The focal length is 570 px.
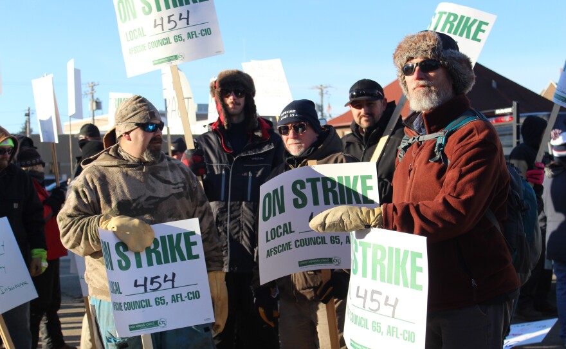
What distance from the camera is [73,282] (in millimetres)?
9859

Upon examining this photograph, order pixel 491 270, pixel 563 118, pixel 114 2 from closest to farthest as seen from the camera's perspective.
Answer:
pixel 491 270 < pixel 114 2 < pixel 563 118

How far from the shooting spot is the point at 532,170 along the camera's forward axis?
222 inches

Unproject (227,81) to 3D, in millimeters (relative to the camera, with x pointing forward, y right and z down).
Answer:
(4250, -413, -691)

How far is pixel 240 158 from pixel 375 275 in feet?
5.93

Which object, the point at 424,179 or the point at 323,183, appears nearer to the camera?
the point at 424,179

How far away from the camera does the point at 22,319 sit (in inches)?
170

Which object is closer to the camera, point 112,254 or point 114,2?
point 112,254

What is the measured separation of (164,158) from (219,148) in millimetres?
699

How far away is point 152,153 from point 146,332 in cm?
102

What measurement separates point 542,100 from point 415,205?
18969mm

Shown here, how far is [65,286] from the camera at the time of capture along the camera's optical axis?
372 inches

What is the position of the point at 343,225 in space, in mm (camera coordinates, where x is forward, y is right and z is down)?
(2500, 263, 224)

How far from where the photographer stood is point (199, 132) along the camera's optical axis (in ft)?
42.5

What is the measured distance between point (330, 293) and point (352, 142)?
1694 mm

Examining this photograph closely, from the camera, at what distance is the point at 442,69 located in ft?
8.36

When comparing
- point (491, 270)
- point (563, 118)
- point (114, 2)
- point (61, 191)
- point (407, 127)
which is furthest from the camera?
point (563, 118)

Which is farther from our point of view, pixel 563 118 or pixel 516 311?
pixel 563 118

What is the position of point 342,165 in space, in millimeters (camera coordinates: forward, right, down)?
(3078, 320, -47)

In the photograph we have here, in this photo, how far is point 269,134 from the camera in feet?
13.9

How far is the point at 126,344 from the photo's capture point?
3201 millimetres

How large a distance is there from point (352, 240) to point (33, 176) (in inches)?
168

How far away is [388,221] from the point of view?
2414mm
